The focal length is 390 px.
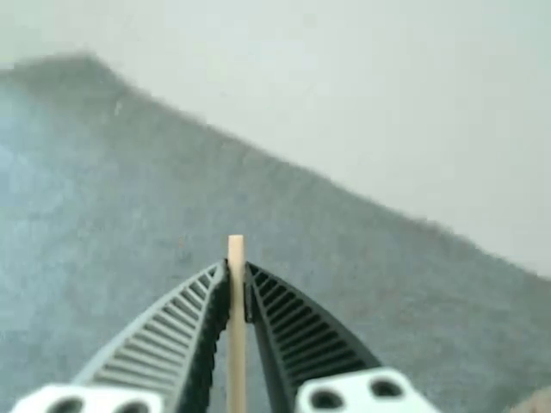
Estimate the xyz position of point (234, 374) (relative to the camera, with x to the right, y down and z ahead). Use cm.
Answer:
(-1.1, 5.7, 13.3)

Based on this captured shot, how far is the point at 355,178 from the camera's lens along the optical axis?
0.45 m

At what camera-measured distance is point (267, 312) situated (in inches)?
4.06

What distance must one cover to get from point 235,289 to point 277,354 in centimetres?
4.5

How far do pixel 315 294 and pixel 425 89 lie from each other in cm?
22.5

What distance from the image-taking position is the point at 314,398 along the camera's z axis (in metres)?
0.07

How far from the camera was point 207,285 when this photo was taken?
0.12 meters

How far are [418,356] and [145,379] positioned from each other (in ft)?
1.06

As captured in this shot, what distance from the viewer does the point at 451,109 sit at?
385 mm

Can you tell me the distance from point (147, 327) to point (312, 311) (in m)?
0.04

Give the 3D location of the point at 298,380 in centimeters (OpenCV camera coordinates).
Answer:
(0.6, 3.6, 8.0)

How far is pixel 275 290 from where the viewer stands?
0.11 metres

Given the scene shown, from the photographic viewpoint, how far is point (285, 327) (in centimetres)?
9.7

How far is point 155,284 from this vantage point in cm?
31.9

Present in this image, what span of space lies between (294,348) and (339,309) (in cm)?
27.6

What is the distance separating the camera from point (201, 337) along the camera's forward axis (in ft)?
0.30

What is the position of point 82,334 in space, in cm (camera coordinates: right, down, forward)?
(-12.9, 8.9, 27.4)

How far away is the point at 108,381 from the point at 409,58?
38.7cm
